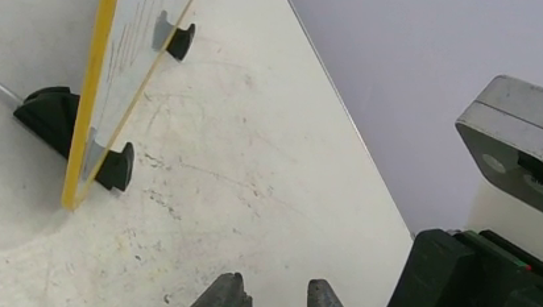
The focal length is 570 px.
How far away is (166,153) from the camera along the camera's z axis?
1.375ft

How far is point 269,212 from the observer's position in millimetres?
482

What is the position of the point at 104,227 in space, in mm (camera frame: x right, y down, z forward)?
(-100, 45, 343)

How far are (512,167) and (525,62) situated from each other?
1.768 ft

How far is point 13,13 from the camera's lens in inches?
14.60

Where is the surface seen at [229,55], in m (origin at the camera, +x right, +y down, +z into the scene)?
(-0.038, -0.090, 0.554)

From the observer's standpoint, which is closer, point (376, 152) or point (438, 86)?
point (438, 86)

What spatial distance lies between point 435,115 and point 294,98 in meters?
0.215

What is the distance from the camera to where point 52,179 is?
0.332 m

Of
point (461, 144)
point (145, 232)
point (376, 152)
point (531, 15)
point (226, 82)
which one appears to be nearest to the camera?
point (145, 232)

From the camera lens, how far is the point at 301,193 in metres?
0.539

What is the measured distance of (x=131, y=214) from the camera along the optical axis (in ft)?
1.195

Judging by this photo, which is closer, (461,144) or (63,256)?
(63,256)

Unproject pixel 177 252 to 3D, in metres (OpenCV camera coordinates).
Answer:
(-0.063, 0.066, 0.379)

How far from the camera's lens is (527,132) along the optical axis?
174 mm

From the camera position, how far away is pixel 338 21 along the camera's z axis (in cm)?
77.3

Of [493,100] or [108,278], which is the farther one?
[108,278]

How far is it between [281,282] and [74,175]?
221 mm

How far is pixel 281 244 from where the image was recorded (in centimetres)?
47.4

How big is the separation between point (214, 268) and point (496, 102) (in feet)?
0.849

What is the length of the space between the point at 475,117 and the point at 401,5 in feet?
1.889

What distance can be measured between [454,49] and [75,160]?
0.553 m

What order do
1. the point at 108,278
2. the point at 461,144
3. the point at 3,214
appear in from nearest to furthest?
the point at 3,214, the point at 108,278, the point at 461,144
